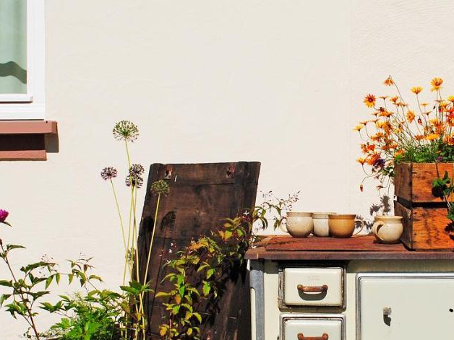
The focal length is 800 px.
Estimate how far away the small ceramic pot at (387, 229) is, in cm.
337.1
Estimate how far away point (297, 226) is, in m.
3.615
